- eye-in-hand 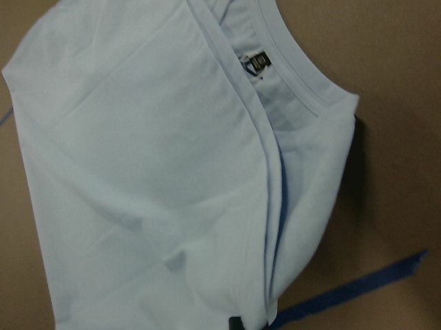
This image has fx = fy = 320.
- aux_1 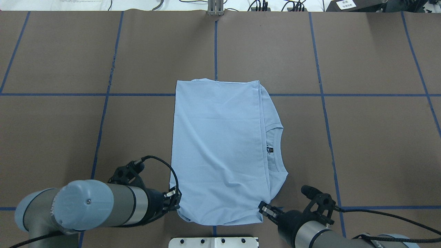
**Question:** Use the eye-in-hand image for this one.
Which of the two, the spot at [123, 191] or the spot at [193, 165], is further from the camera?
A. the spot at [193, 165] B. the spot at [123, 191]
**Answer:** B. the spot at [123, 191]

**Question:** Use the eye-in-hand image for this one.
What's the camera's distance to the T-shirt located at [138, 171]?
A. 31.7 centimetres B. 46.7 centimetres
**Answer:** A. 31.7 centimetres

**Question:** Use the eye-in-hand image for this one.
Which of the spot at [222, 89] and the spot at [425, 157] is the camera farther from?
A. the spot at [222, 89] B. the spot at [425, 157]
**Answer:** A. the spot at [222, 89]

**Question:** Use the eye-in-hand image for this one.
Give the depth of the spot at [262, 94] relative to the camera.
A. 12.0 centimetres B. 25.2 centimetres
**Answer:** B. 25.2 centimetres

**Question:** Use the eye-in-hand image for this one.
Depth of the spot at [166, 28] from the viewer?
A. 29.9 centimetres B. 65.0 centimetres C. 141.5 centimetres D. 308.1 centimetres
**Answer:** A. 29.9 centimetres

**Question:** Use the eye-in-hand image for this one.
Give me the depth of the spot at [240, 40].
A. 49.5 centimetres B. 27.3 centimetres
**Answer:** B. 27.3 centimetres

